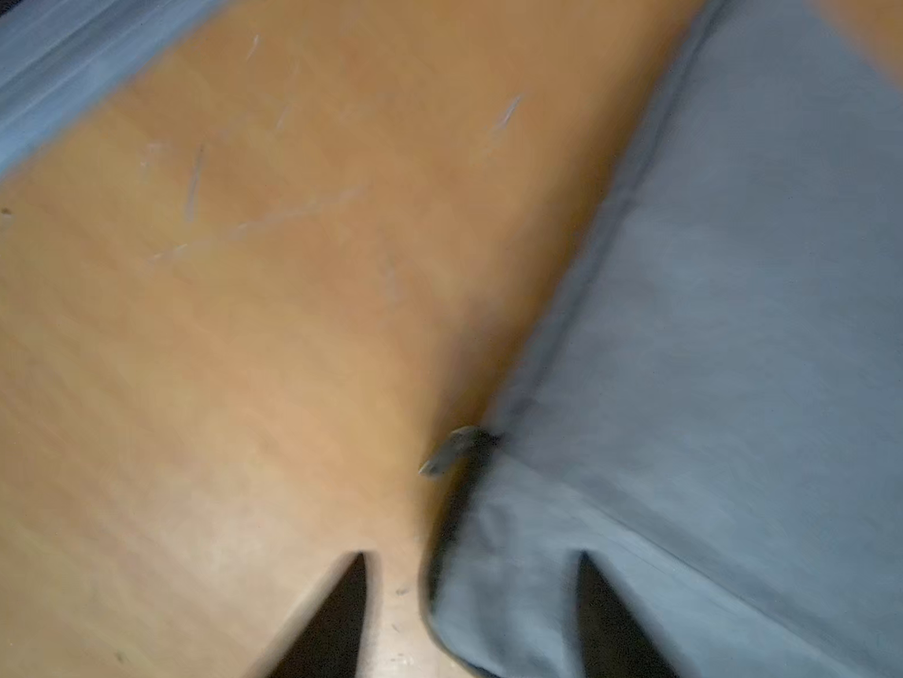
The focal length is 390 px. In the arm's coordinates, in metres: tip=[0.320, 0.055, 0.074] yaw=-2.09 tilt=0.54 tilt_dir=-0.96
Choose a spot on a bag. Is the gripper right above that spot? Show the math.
Bag: at (741, 430)
Going straight down, the gripper lands at: (411, 475)
Error right in the image: about 0.135 m
Error up in the image: about 0.016 m
Image right, in the arm's axes = (cos(yaw), sin(yaw)) = (cos(-2.09), sin(-2.09)) = (-0.496, -0.868)
Image up, in the arm's axes = (-sin(yaw), cos(yaw)) = (0.868, -0.496)
Move = error right * image right + error up * image up = 0.135 * (-0.496, -0.868) + 0.016 * (0.868, -0.496) = (-0.053, -0.125) m
Target = tip + move = (0.320, 0.055) + (-0.053, -0.125) = (0.267, -0.070) m
Distance to move = sqrt((-0.053)^2 + (-0.125)^2) = 0.136 m
Lined up (within 0.02 m)? 0.136 >= 0.02, so no
